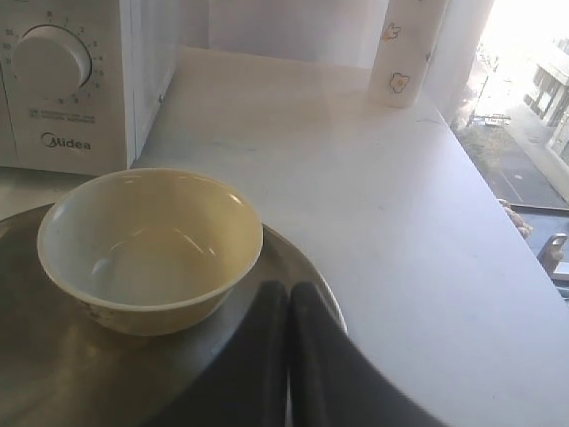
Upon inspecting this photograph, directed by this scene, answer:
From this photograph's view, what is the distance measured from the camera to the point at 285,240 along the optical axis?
0.373 meters

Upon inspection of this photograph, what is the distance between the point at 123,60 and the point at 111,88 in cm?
2.4

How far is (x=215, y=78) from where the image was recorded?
0.632 meters

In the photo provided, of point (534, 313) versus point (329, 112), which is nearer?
point (534, 313)

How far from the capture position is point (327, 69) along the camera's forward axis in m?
0.724

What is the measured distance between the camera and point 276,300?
106 millimetres

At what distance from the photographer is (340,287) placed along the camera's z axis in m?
0.352

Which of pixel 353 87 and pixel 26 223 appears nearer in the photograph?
pixel 26 223

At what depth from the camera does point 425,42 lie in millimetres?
574

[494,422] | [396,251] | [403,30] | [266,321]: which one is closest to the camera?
[266,321]

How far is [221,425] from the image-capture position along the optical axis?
2.51 inches

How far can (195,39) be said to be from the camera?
740mm

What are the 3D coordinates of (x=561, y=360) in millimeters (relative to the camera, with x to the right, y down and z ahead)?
(179, 95, 327)

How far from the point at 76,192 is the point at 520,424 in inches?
11.62

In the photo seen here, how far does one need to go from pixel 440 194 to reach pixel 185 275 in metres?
0.269

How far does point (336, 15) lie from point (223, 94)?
0.249 m

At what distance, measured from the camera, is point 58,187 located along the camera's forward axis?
0.397 m

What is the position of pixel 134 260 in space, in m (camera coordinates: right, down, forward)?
(-0.100, 0.031, 0.332)

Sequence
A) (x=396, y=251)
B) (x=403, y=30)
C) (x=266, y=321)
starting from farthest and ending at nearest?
(x=403, y=30), (x=396, y=251), (x=266, y=321)

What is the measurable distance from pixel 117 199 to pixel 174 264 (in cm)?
5.9

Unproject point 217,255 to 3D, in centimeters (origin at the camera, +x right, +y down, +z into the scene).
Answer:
(-4.6, 2.9, 34.1)

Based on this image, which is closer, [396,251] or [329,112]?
[396,251]

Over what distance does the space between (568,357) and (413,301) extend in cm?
10.2
